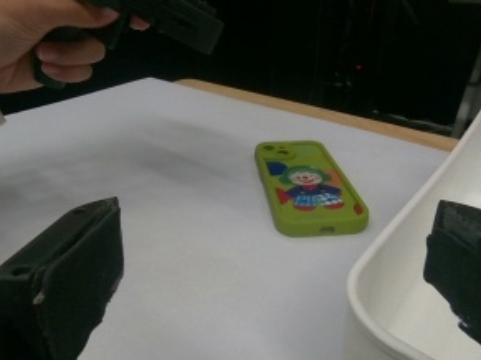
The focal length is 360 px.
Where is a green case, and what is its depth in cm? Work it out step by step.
Position in the image: (316, 203)
Edges: (265, 190), (351, 185)
Size in pixels = √((351 - 265)² + (190 - 185)²) = 86 px
Actual size ≈ 7.6 cm
Distance from the camera = focal length × actual size / size in pixels = 360 × 7.6 / 86 = 31.8 cm
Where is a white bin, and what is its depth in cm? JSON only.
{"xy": [412, 355], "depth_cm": 8.9}
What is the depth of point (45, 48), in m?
0.262
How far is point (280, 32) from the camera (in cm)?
149.9
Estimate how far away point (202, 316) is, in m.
0.218
